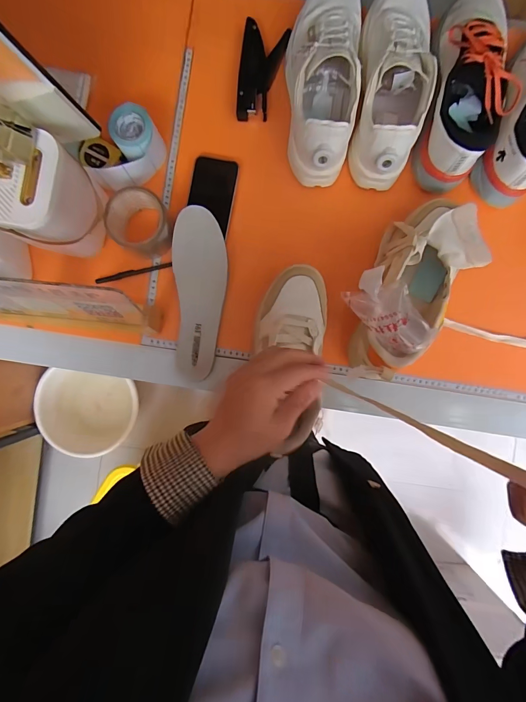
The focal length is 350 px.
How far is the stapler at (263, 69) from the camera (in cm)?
54.4
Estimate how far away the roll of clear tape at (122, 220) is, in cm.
53.0
